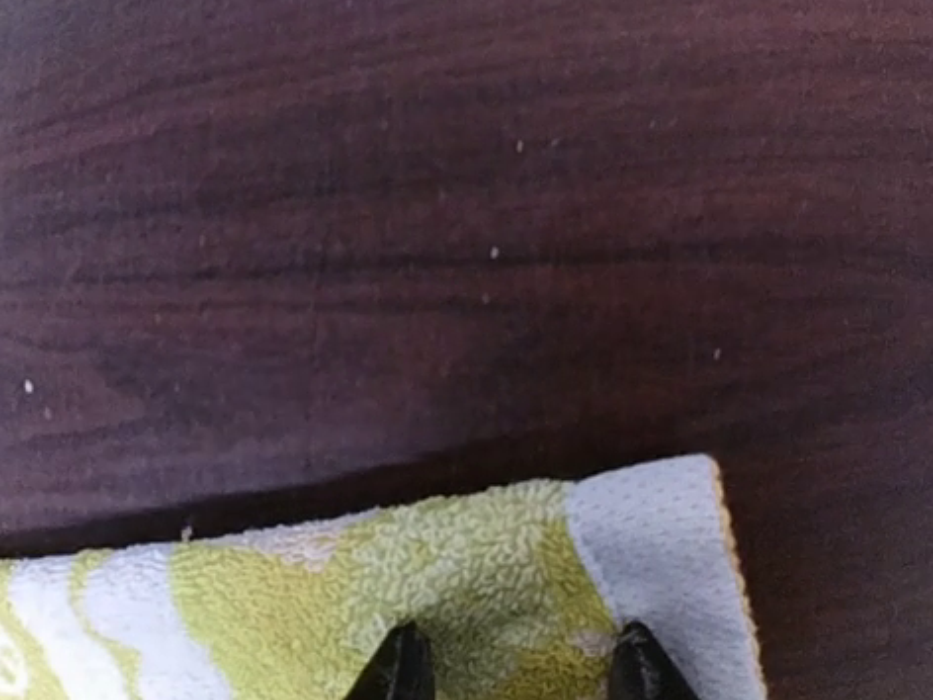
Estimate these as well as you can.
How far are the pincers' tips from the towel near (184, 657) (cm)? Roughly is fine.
6cm, roughly.
